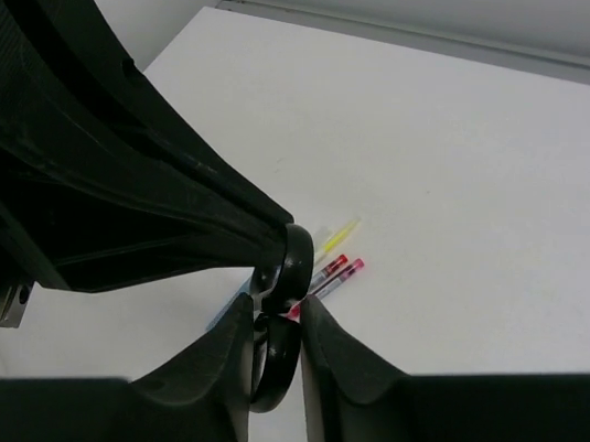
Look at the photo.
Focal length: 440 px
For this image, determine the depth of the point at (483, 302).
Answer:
about 377 millimeters
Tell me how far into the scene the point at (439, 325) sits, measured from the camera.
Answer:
about 378 millimeters
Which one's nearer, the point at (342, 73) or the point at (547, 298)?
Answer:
the point at (547, 298)
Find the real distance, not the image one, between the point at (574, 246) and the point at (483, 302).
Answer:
about 92 millimeters
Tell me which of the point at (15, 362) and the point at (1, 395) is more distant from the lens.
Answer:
the point at (15, 362)
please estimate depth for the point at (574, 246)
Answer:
about 378 millimeters
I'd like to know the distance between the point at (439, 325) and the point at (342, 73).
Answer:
about 351 millimeters
